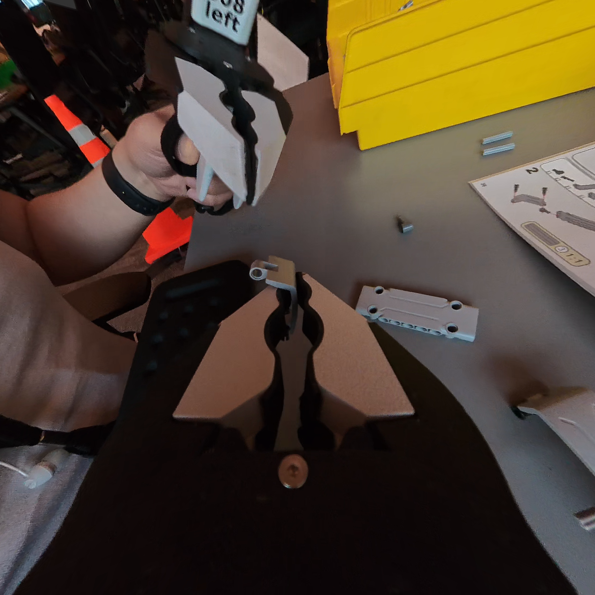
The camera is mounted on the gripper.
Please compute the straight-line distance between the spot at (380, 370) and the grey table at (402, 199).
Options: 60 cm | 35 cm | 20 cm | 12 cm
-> 20 cm
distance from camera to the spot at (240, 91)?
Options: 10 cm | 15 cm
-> 15 cm
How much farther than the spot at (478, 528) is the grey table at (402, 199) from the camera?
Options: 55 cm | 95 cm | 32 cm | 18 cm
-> 18 cm
